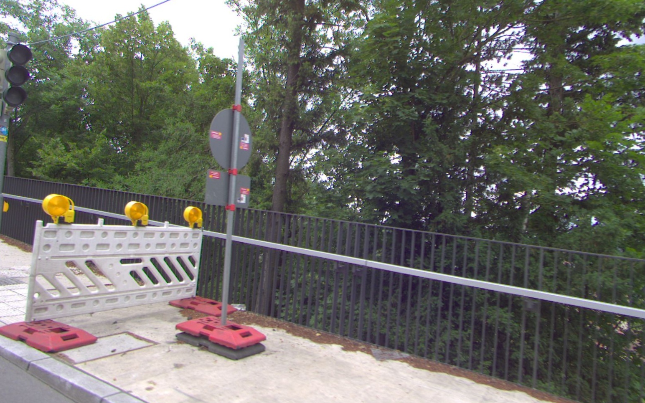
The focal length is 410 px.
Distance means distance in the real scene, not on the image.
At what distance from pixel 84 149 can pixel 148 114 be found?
10.3 ft

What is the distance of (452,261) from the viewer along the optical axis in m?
6.43

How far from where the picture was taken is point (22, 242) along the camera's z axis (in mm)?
9334

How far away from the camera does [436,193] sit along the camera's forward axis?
23.9 ft

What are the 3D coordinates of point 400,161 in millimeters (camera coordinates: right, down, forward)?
(1334, -648, 7019)

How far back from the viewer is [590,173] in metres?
8.70

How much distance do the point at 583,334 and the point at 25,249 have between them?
10648mm

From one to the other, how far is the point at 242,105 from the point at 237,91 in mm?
137

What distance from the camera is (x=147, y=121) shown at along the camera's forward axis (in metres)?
18.8

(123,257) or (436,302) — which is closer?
(123,257)

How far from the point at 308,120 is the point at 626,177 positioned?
6783 millimetres

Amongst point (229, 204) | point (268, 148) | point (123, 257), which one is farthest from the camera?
point (268, 148)

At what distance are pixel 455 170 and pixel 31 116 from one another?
22790mm

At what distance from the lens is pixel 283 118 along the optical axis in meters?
9.91

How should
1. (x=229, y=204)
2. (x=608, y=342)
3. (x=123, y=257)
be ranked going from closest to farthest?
(x=229, y=204) → (x=123, y=257) → (x=608, y=342)

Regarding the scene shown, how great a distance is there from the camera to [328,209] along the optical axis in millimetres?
8771

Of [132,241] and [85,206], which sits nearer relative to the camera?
[132,241]

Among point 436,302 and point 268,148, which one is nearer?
point 436,302

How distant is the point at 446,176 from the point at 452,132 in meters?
0.76

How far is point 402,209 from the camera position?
22.9 feet

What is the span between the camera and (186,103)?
1578 centimetres

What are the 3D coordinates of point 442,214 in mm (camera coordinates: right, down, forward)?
(2182, 232, 7439)

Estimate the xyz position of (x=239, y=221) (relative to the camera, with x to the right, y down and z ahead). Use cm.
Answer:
(-119, 28, 602)
